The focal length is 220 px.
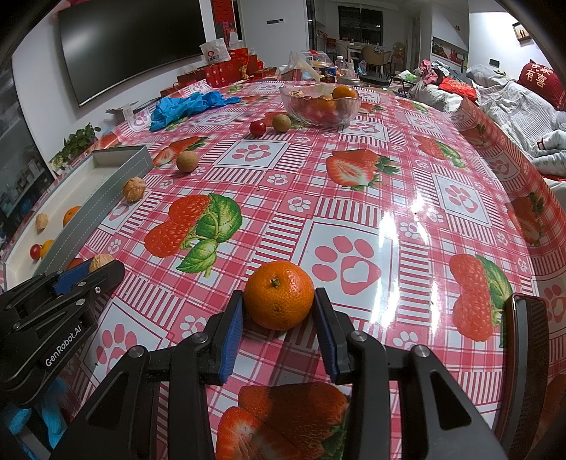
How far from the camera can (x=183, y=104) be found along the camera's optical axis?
1.203 feet

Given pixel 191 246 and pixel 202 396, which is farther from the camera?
pixel 191 246

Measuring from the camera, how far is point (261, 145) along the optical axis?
25.5 centimetres

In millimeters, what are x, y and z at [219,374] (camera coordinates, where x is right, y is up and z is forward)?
(-20, -46, 63)

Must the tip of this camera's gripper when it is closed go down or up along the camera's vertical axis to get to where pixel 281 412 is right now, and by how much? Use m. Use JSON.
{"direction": "down", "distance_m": 0.052}

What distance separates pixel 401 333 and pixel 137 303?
18.1cm

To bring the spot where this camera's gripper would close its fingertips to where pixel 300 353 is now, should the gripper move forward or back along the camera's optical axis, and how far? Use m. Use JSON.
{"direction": "back", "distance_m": 0.021}

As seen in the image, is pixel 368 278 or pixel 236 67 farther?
pixel 236 67

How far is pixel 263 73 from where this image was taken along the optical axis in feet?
6.838

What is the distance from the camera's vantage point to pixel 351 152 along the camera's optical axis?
0.760ft

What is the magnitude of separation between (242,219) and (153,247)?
0.267 feet

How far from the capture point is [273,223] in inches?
6.71

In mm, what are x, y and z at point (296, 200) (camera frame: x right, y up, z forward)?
(17, 36, 185)

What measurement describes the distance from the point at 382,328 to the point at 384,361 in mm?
57

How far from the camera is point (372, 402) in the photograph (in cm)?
4.5

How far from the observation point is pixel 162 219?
186 millimetres

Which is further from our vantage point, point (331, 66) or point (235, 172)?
point (331, 66)

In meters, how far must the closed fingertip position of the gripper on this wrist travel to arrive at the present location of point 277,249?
0.040

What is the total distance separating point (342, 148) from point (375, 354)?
23.7cm

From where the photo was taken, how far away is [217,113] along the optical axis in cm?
37.2

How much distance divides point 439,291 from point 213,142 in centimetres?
31.3

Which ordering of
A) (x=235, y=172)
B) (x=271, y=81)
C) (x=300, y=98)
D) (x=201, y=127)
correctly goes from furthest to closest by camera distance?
(x=271, y=81), (x=201, y=127), (x=300, y=98), (x=235, y=172)

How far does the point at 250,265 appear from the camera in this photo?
0.482 ft

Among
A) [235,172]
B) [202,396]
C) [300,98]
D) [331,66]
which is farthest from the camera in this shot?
[331,66]

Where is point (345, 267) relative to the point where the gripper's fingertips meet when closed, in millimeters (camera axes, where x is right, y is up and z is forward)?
(44, 20, 10)

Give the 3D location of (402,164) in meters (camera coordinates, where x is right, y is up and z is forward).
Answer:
(0.147, 0.092, 0.214)

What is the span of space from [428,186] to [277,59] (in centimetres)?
448.4
